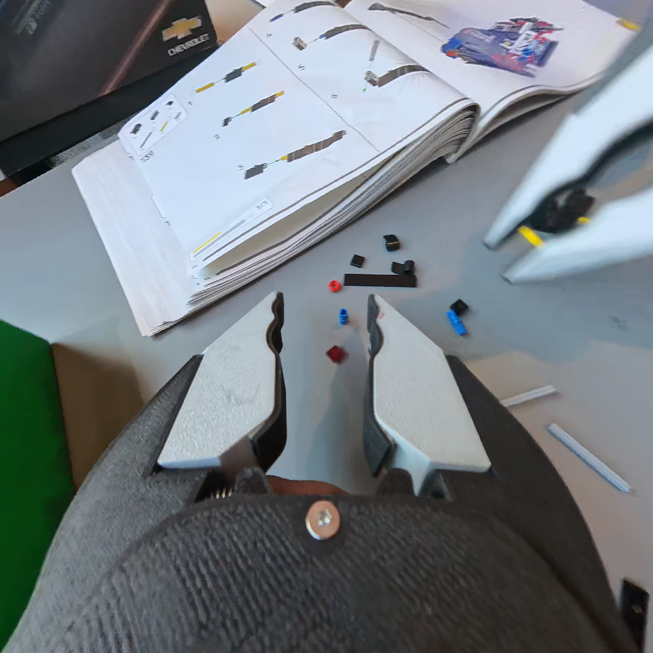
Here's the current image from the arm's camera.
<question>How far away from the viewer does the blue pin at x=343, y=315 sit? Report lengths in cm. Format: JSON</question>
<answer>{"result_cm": 17.1}</answer>
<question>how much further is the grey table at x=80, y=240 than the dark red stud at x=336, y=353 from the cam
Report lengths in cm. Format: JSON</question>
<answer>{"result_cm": 4.8}</answer>
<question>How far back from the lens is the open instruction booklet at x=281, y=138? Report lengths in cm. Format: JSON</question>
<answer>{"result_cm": 20.3}</answer>
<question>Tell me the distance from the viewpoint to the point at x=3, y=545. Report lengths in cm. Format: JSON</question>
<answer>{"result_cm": 11.1}</answer>
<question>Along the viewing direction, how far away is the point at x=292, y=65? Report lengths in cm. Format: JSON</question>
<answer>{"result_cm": 21.8}</answer>
